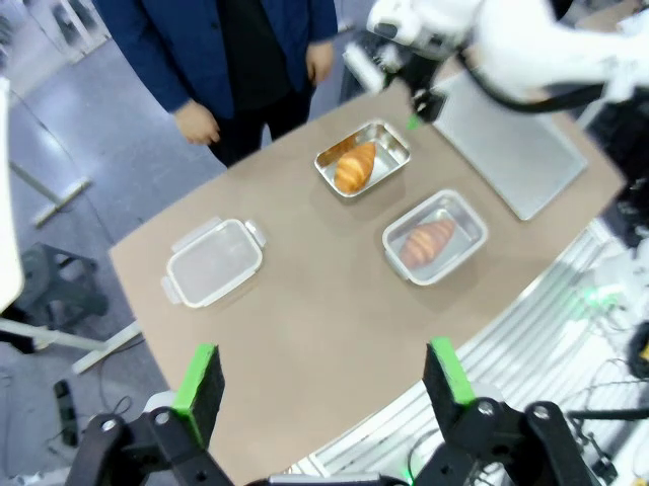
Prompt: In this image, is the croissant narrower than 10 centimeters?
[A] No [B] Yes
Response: [B] Yes

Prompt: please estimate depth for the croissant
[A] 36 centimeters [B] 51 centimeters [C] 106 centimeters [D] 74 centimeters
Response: [D] 74 centimeters

